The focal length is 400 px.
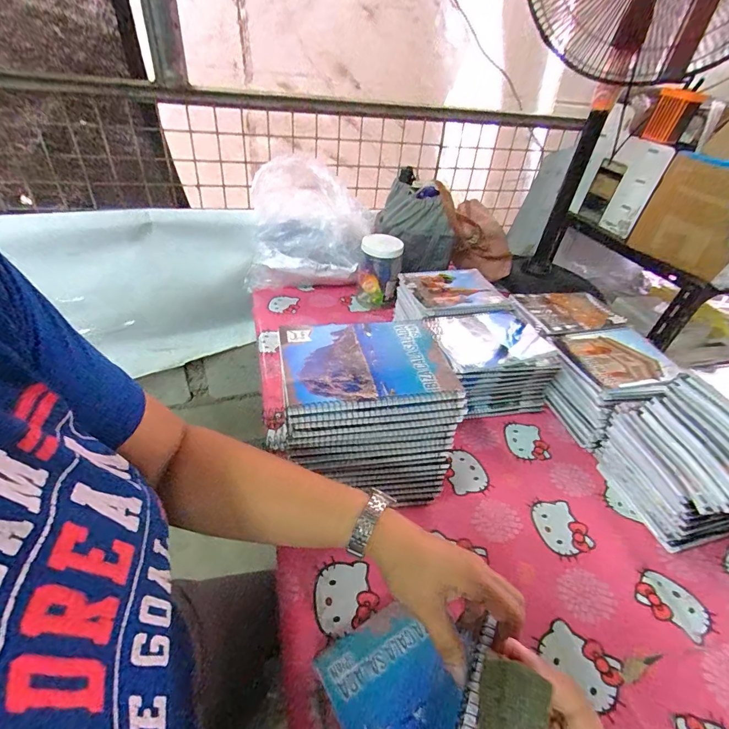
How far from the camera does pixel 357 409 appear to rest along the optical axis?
1.393 feet

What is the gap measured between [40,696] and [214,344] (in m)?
0.995

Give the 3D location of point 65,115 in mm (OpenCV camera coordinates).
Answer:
(-596, -497, 789)

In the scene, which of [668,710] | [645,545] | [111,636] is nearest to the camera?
[111,636]

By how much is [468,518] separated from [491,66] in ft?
4.430

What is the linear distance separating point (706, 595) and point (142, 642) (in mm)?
631

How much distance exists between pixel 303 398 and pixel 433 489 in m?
0.246

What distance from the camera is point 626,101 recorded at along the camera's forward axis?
0.973m

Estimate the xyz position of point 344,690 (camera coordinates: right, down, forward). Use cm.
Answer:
(-1.9, 31.5, 38.2)

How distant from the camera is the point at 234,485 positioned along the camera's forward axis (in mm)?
353

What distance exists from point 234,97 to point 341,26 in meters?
0.433

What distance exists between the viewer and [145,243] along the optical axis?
0.939m

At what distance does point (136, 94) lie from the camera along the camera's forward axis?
0.775 meters

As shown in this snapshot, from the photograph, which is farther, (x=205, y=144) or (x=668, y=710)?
(x=205, y=144)

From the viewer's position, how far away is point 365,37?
1047 mm

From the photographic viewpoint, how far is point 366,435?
452 millimetres

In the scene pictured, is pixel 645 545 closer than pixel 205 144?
Yes

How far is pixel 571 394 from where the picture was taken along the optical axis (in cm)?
68.0

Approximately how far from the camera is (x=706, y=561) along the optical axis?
53.6 centimetres

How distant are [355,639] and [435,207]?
0.864m

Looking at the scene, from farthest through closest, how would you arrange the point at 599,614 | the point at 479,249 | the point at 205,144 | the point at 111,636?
the point at 479,249
the point at 205,144
the point at 599,614
the point at 111,636

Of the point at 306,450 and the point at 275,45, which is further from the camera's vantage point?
the point at 275,45

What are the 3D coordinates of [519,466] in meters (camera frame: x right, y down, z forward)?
(0.249, 0.163, 0.636)
